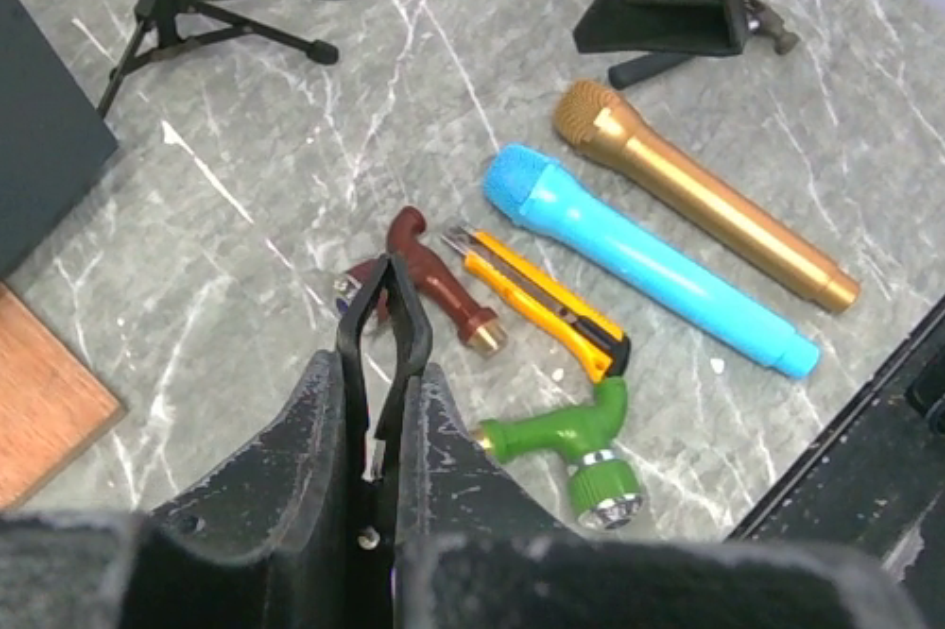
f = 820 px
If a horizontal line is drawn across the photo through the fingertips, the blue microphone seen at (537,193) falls above it.
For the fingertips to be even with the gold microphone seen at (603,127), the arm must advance 34 cm.
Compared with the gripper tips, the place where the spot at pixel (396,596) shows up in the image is lower.
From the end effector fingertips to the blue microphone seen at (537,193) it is 37 cm.
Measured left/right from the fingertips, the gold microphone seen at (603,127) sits 12 cm right.
